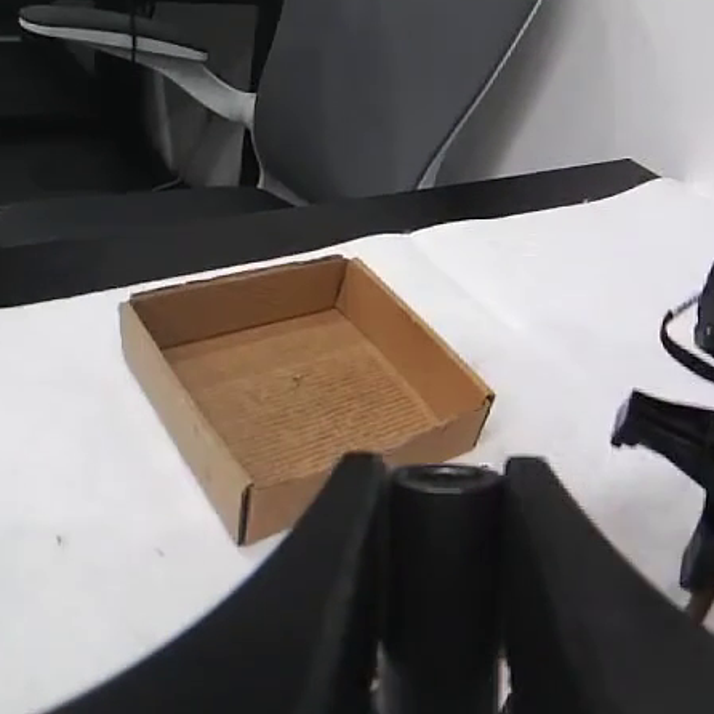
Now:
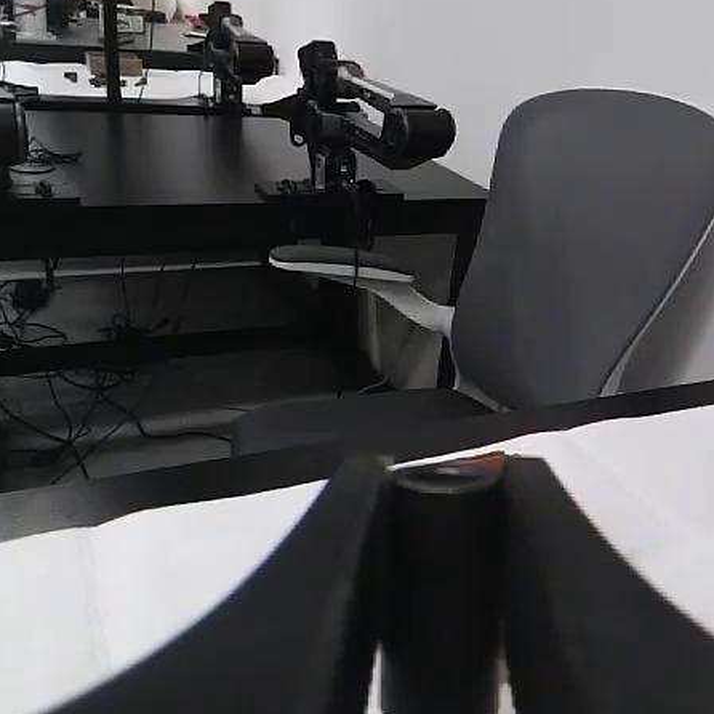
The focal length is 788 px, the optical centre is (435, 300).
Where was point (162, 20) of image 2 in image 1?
out of view
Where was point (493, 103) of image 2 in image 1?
out of view
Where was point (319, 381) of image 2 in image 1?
[103, 179]
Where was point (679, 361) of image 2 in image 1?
[497, 152]
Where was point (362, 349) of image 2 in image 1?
[152, 144]
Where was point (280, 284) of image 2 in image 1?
[52, 67]
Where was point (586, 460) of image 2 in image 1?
[404, 253]
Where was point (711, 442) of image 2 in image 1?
[529, 234]
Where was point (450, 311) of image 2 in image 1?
[252, 98]
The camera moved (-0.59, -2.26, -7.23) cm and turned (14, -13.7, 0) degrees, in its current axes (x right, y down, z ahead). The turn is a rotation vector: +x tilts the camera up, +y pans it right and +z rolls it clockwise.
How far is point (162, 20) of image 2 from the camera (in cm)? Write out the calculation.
Match in image 1: out of view, so can't triangulate
Depth ≈ 309.6 cm
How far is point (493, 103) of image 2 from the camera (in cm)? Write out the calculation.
Match in image 1: out of view, so can't triangulate
Depth ≈ 149.2 cm
